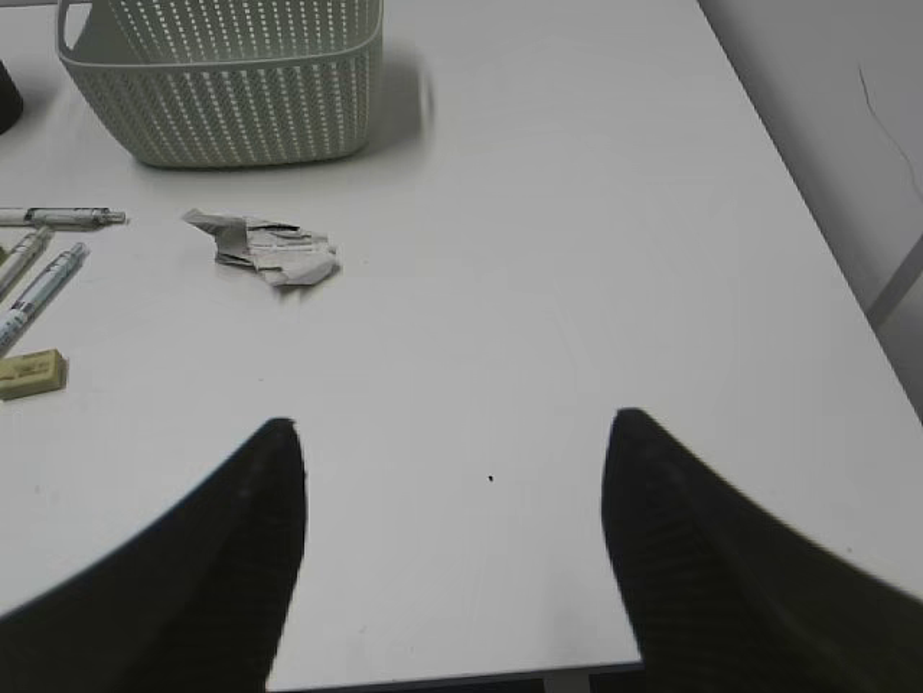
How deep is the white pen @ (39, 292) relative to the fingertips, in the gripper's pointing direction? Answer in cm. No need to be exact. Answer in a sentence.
The white pen @ (39, 292) lies ahead of the gripper tips, along the gripper axis, by 30 centimetres.
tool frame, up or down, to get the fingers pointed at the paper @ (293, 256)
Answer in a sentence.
To aim directly at the paper @ (293, 256), the end effector must shift, in its own frame, down.
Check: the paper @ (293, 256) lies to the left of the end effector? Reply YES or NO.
YES
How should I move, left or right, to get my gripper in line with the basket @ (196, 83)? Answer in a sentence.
From the hand's current position, the basket @ (196, 83) is to the left.
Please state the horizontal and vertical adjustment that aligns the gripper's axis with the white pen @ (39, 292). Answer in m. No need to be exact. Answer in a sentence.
Aligning the claw with the white pen @ (39, 292) in the end effector's frame takes 0.24 metres left and 0.09 metres down.
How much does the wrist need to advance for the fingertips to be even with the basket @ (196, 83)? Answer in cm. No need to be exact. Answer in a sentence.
To be level with the basket @ (196, 83), the gripper must still advance 36 centimetres.
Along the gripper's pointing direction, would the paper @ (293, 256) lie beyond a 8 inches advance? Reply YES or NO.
YES
